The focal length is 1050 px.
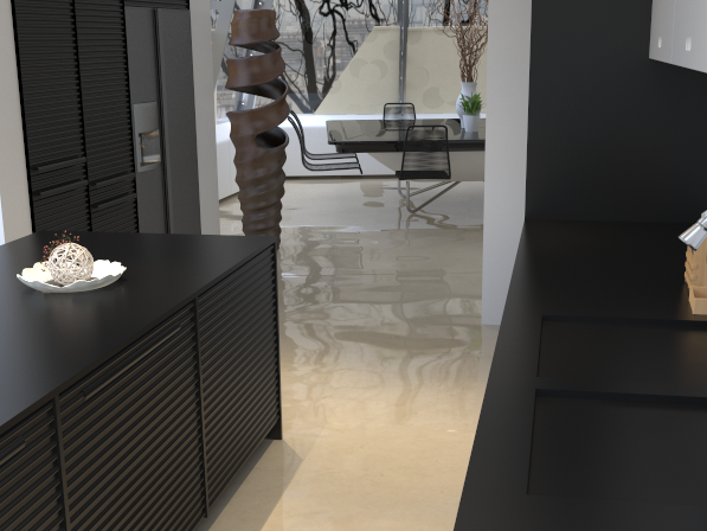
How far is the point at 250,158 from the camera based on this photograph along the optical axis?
8.05 metres

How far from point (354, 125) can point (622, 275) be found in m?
7.62

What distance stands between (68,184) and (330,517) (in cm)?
265

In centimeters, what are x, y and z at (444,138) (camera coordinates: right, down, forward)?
(76, -106, 887)

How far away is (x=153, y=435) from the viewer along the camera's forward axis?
2964 millimetres

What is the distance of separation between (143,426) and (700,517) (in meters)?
1.67

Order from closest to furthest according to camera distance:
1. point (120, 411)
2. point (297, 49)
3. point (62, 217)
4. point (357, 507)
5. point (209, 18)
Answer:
point (120, 411) < point (357, 507) < point (62, 217) < point (209, 18) < point (297, 49)

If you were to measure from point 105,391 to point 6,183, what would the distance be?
2.60 metres

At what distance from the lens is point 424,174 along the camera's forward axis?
8.99 m

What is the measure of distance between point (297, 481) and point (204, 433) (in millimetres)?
672

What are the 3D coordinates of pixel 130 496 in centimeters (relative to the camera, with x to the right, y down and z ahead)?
(-60, 62, 280)

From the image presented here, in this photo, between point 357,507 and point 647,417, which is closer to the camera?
point 647,417

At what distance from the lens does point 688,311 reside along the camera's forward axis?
9.71 feet

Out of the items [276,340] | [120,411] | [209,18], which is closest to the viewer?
[120,411]

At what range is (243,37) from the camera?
792 centimetres

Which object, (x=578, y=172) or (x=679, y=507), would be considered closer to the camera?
(x=679, y=507)

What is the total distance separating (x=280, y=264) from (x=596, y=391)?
562 centimetres

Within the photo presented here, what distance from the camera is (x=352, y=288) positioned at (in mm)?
7021

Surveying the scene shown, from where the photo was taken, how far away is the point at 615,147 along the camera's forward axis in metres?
4.38

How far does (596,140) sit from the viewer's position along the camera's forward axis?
439 cm

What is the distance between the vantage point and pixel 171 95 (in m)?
6.79

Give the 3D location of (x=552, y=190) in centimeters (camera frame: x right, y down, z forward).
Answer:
(84, -32, 447)

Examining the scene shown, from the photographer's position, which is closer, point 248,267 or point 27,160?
point 248,267
